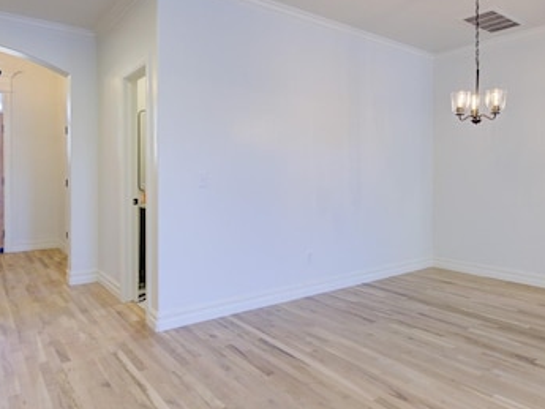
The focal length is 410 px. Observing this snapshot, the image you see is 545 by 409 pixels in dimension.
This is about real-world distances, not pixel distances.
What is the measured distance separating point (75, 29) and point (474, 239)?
5457mm

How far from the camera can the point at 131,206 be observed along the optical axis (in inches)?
167

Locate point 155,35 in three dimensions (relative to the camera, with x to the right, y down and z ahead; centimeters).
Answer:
(-94, -139, 333)

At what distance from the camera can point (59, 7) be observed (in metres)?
4.08

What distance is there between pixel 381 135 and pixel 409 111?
0.68 m

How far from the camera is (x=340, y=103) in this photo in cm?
450

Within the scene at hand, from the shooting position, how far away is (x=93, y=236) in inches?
198

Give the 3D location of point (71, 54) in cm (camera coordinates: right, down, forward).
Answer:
(-228, -174, 477)

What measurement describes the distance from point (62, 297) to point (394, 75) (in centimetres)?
456

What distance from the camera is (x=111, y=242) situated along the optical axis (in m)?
4.65

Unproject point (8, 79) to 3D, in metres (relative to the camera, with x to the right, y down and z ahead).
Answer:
(-4.15, -2.01, 6.67)

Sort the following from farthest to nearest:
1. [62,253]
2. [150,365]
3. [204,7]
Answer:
[62,253]
[204,7]
[150,365]

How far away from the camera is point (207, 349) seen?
10.1 feet

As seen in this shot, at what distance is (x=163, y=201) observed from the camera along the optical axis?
3.41 meters

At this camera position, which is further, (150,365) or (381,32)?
(381,32)

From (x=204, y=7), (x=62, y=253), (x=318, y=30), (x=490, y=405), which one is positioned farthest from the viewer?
(x=62, y=253)

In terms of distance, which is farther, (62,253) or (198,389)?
(62,253)

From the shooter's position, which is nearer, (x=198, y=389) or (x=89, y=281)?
(x=198, y=389)

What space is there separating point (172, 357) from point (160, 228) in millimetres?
997

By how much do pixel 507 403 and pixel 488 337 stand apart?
38.9 inches

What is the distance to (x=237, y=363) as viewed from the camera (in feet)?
9.39

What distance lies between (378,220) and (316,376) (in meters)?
2.67

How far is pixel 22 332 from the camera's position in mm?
3496
